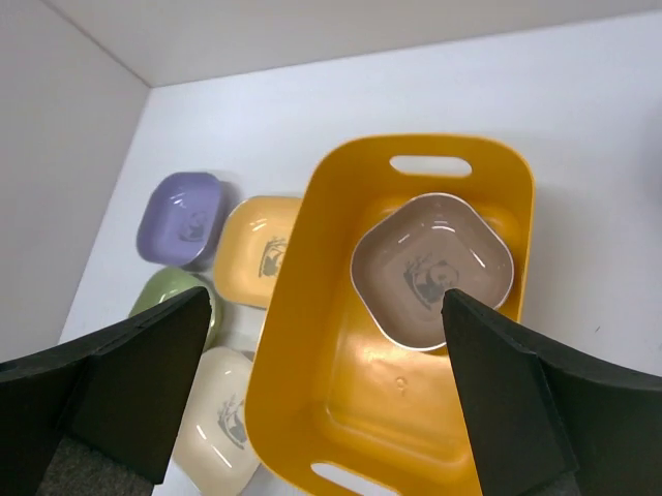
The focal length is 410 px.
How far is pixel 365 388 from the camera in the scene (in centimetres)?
42.9

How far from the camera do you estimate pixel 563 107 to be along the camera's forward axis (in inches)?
17.42

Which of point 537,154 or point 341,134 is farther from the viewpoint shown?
point 341,134

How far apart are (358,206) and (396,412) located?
22.3 cm

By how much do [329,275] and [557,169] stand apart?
0.267 metres

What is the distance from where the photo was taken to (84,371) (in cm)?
7.8

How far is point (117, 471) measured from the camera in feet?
0.293

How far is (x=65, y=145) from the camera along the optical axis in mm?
652

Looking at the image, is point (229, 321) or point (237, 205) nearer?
point (229, 321)

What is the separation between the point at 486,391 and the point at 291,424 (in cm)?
33.5

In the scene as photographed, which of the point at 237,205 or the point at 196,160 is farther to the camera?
the point at 196,160

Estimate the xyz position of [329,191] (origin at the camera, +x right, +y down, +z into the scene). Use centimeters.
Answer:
(-1.1, -5.5, 42.1)

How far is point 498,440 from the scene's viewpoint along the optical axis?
0.318 feet

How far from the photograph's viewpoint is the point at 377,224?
1.429 feet

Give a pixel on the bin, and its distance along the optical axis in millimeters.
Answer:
(300, 310), 414 millimeters

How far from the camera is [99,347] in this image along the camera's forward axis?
8.7 centimetres

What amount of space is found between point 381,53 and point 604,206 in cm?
35.6

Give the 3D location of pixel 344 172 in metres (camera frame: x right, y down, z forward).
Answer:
(0.005, -0.075, 0.419)
